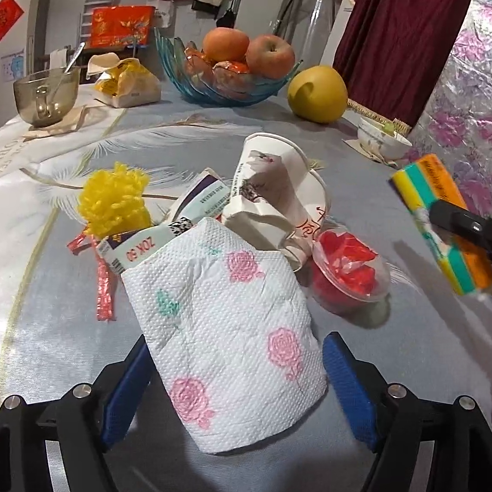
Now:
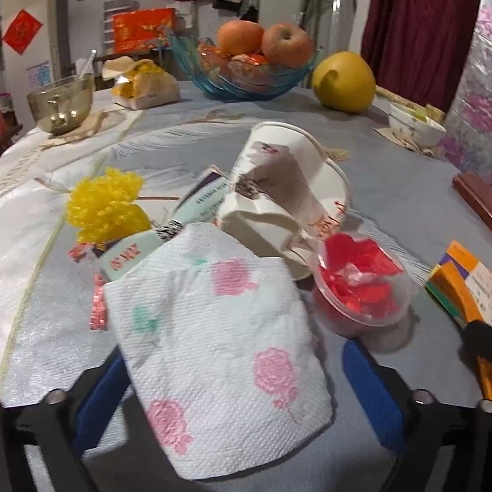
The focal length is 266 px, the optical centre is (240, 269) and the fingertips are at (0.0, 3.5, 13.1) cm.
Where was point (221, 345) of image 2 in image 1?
[237, 326]
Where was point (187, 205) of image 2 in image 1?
[191, 204]
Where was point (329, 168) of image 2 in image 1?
[312, 178]
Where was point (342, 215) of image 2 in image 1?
[322, 219]
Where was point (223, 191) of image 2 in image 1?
[221, 193]
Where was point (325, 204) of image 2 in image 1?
[308, 209]
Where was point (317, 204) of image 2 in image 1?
[302, 209]
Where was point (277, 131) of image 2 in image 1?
[270, 142]
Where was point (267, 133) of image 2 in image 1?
[262, 143]
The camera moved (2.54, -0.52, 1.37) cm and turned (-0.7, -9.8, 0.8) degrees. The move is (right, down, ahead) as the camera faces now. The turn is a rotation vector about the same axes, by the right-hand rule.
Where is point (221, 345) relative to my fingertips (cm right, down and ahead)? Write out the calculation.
In image 1: (237, 326)
Lens distortion: small
Corrected for the turn = (237, 326) rotated by (0.7, 9.8, -0.8) degrees = (284, 323)
Disparity in x = 284 - 221 = 63 px
Pixels from centre = 284 - 240 = 44 px
Depth = (focal length × move right - pixels from centre × move ahead) / disparity = (266 × 2.54 - 44 × 1.37) / 63 = (675.64 - 60.28) / 63 = 615.36 / 63 = 9.8 cm
Right of the camera = (x - centre x) × depth / focal length = (221 - 240) × 9.8 / 266 = -0.7 cm
Down from the camera = (y - centre y) × depth / focal length = (345 - 269) × 9.8 / 266 = 2.8 cm
Offset = (right, down, depth) - fingertips = (-0.7, 2.8, 9.8) - (0.0, 3.5, 13.1) = (-0.7, -0.7, -3.3) cm
Would the fingertips close on that exact spot? maybe
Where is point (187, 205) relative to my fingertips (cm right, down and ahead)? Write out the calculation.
In image 1: (191, 204)
Lens distortion: small
Corrected for the turn = (191, 204) rotated by (0.7, 9.8, -0.8) degrees = (236, 202)
Disparity in x = 236 - 187 = 49 px
Pixels from centre = 236 - 240 = -4 px
Depth = (focal length × move right - pixels from centre × move ahead) / disparity = (266 × 2.54 - (-4) × 1.37) / 49 = (675.64 - (-5.48)) / 49 = 681.12 / 49 = 13.9 cm
Right of the camera ≈ -2.8 cm
Down from the camera ≈ -3.5 cm
Offset = (right, down, depth) - fingertips = (-2.8, -3.5, 13.9) - (0.0, 3.5, 13.1) = (-2.8, -7.0, 0.8) cm
Would the fingertips close on that exact spot? no
